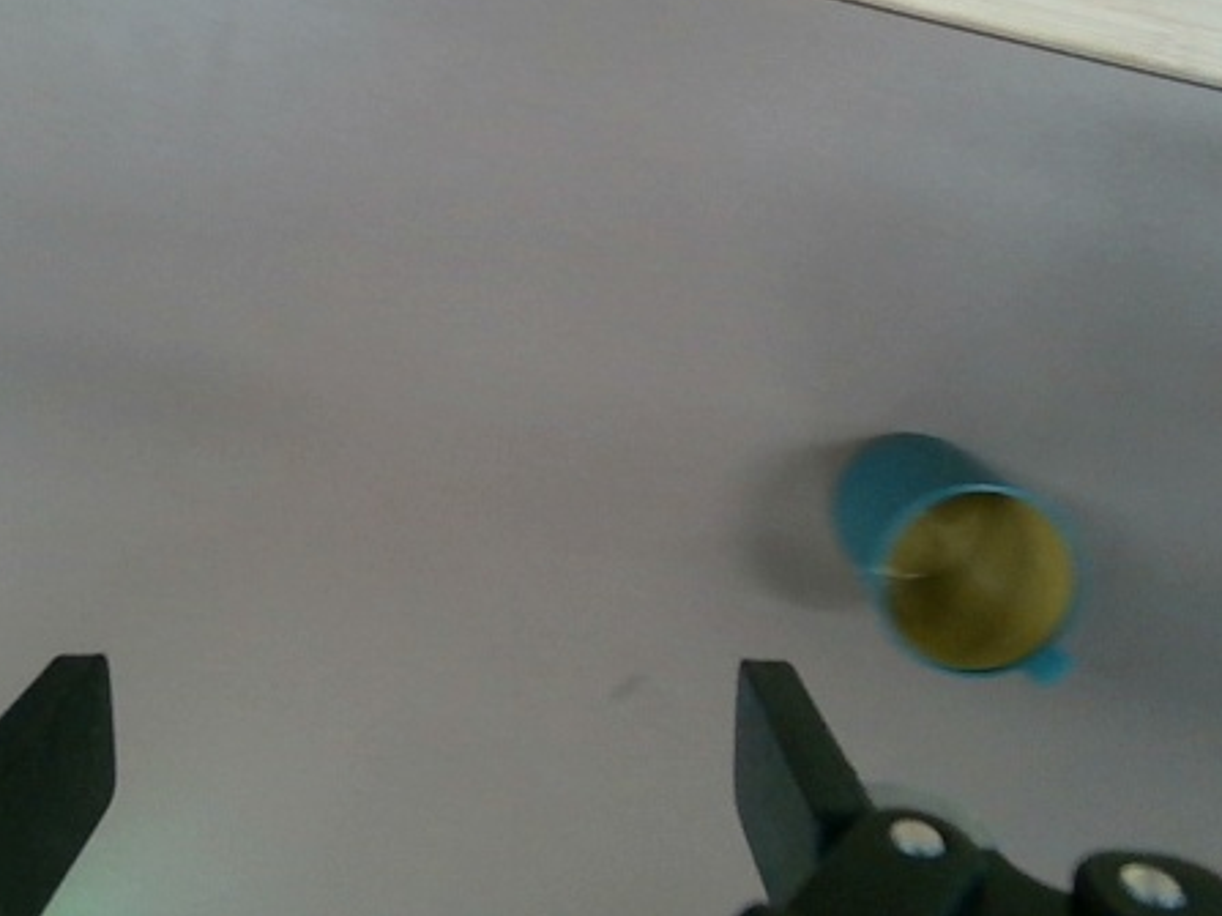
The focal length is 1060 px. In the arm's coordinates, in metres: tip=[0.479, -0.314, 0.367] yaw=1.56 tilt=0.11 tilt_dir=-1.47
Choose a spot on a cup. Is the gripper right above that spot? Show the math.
Cup: pixel (963, 559)
Going straight down, the gripper lands at: (550, 366)
Gap right in the picture ≈ 0.194 m
Gap up in the picture ≈ -0.088 m
Picture right, in the arm's axes = (cos(yaw), sin(yaw)) = (cos(1.56), sin(1.56)) = (0.011, 1.000)
Picture up, in the arm's axes = (-sin(yaw), cos(yaw)) = (-1.000, 0.011)
Move = gap right × picture right + gap up × picture up = 0.194 × (0.011, 1.000) + (-0.088) × (-1.000, 0.011) = (0.090, 0.193) m
New position = tip + move = (0.479, -0.314) + (0.090, 0.193) = (0.569, -0.121) m
Distance to move = √(0.090² + 0.193²) = 0.213 m
Lined up (within 0.02 m)? 0.213 ≥ 0.02, so no
